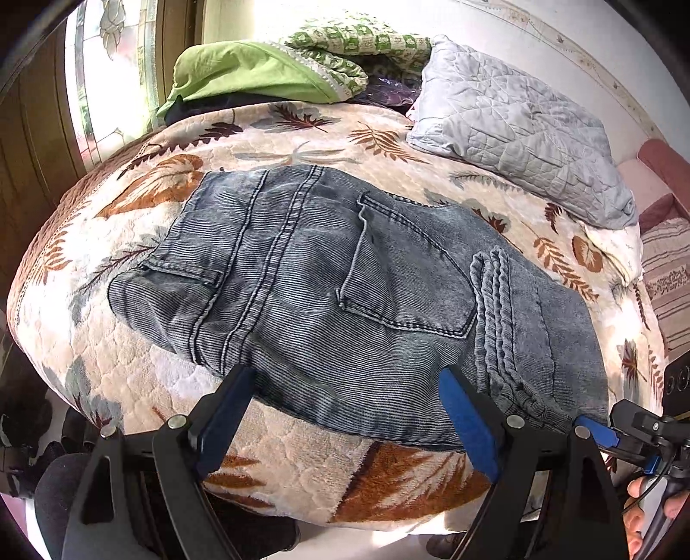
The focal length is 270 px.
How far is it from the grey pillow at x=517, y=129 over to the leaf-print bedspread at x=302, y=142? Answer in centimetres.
42.5 centimetres
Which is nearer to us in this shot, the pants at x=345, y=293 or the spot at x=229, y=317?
The spot at x=229, y=317
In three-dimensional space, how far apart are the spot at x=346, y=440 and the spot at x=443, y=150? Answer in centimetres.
51.5 centimetres
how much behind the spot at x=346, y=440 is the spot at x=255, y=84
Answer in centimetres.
22.1 centimetres
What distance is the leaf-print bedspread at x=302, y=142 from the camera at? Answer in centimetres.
36.8 centimetres
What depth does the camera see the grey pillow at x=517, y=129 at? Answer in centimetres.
36.5 centimetres
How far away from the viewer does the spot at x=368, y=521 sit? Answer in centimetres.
12.7 centimetres
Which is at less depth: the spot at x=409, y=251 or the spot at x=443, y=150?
The spot at x=409, y=251
